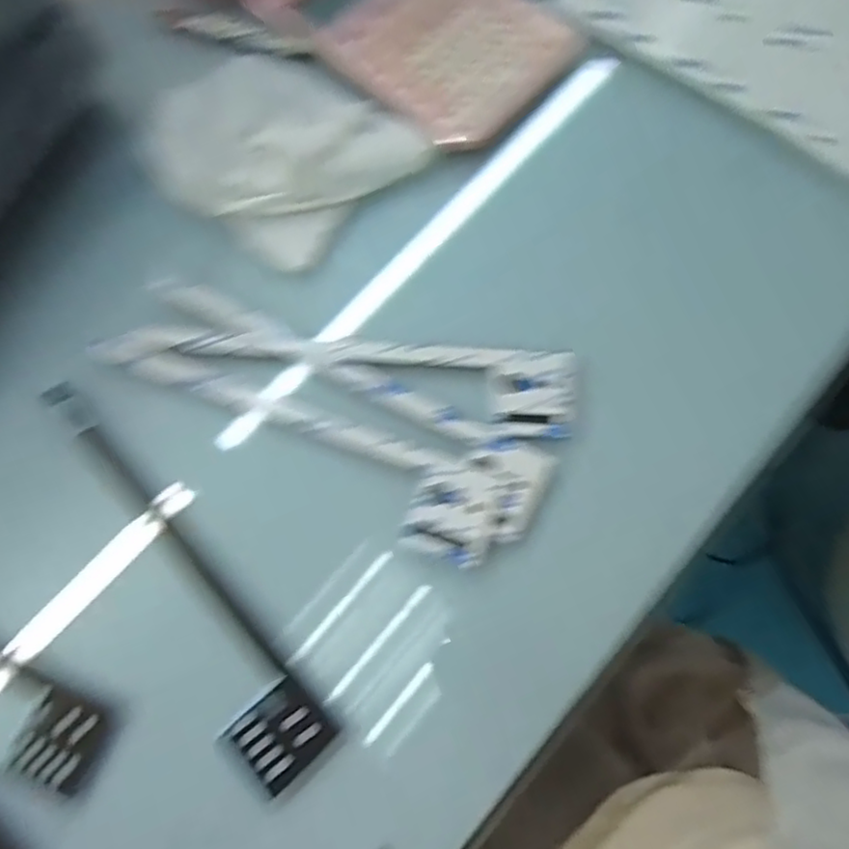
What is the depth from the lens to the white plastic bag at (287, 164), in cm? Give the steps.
Edge pixels: (143, 138), (433, 157)
Real span across the view ~ 16.3 cm
Span in pixels = sqrt((433 - 143)**2 + (157 - 138)**2) = 291 px
Focal length ~ 680 px
Depth = focal length * real span / span in pixels = 680 * 16.3 / 291 = 38.1 cm
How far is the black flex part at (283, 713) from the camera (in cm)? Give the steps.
Edge pixels: (42, 396), (318, 758)
Real span across the view ~ 20.9 cm
Span in pixels = sqrt((318 - 42)**2 + (758 - 396)**2) = 455 px
Depth = focal length * real span / span in pixels = 680 * 20.9 / 455 = 31.2 cm
